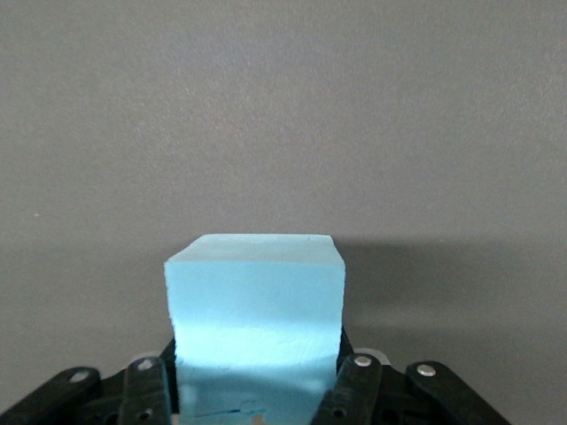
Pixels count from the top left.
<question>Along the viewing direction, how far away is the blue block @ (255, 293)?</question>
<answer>0.105 meters.</answer>
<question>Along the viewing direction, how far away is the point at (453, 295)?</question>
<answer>0.169 meters.</answer>
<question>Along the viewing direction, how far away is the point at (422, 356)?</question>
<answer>0.172 meters.</answer>
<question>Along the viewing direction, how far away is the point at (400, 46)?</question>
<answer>0.160 meters.</answer>
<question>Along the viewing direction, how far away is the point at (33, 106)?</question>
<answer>0.168 meters.</answer>
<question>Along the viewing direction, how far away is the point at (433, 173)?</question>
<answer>0.164 meters.</answer>
